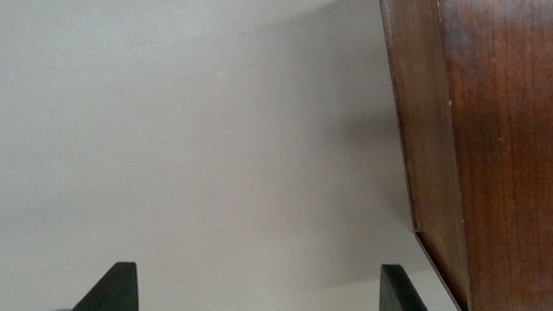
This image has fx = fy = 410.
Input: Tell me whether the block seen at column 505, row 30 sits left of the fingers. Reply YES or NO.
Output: NO
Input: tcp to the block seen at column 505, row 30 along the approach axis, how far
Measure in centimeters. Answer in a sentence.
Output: In the pointing direction, the distance still to close between the jaws and the block seen at column 505, row 30 is 16.4 centimeters.
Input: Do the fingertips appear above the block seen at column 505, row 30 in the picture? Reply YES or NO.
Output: NO.
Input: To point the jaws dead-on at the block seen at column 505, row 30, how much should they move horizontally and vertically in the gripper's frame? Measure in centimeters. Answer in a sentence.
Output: To line the gripper up with the block seen at column 505, row 30 in its own frame, it should move 18.0 centimeters to the right and 12.6 centimeters up.
